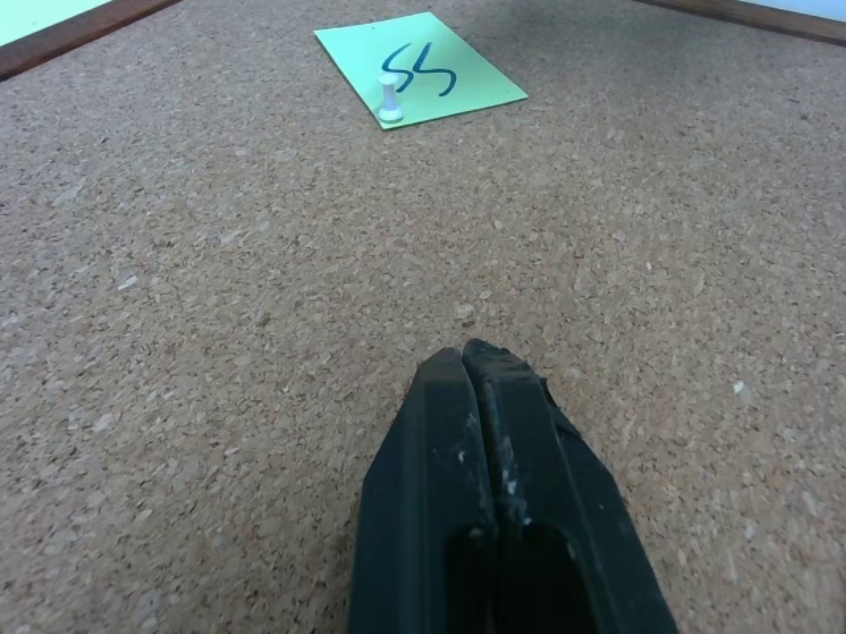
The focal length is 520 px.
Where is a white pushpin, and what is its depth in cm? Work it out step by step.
Location: (389, 112)
Edge pixels: (390, 73), (390, 122)
Size in pixels = 122 - 73 = 49 px
True size ≈ 1.5 cm
Depth = focal length · true size / size in pixels = 520 · 1.5 / 49 = 15.9 cm
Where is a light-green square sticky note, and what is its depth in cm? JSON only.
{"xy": [447, 79], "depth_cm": 17.9}
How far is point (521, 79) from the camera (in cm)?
18.1
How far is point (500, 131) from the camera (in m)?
0.161
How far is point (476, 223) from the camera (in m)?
0.134
